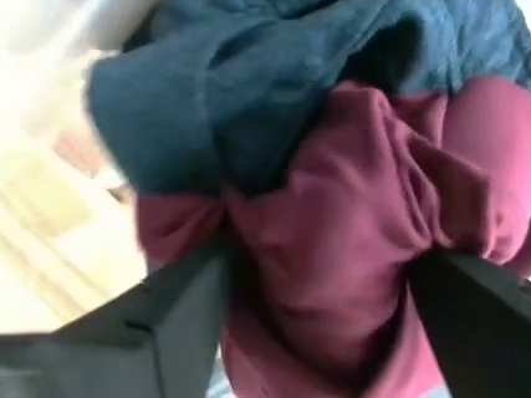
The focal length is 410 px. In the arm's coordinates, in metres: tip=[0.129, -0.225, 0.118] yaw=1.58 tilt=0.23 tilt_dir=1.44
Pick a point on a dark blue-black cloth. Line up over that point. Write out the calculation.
Dark blue-black cloth: at (255, 64)
Spot straight below the gripper: (323, 245)
Gap right in the image ≈ -0.016 m
Gap up in the image ≈ 0.046 m
Image right, in the arm's axes = (cos(yaw), sin(yaw)) = (cos(1.58), sin(1.58)) = (-0.009, 1.000)
Image up, in the arm's axes = (-sin(yaw), cos(yaw)) = (-1.000, -0.009)
Move = gap right * image right + gap up * image up = -0.016 * (-0.009, 1.000) + 0.046 * (-1.000, -0.009) = (-0.046, -0.016) m
Target = tip + move = (0.129, -0.225) + (-0.046, -0.016) = (0.083, -0.241) m
Distance to move = sqrt((-0.046)^2 + (-0.016)^2) = 0.049 m
Lined up to begin with (within 0.02 m)? 0.049 >= 0.02, so no
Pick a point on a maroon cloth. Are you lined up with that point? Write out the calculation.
Maroon cloth: at (378, 200)
Spot straight below the gripper: (323, 245)
Gap right in the image ≈ 0.006 m
Gap up in the image ≈ 0.021 m
Image right, in the arm's axes = (cos(yaw), sin(yaw)) = (cos(1.58), sin(1.58)) = (-0.009, 1.000)
Image up, in the arm's axes = (-sin(yaw), cos(yaw)) = (-1.000, -0.009)
Move = gap right * image right + gap up * image up = 0.006 * (-0.009, 1.000) + 0.021 * (-1.000, -0.009) = (-0.021, 0.006) m
Target = tip + move = (0.129, -0.225) + (-0.021, 0.006) = (0.108, -0.219) m
Distance to move = sqrt((-0.021)^2 + 0.006^2) = 0.022 m
Lined up (within 0.02 m)? 0.022 >= 0.02, so no
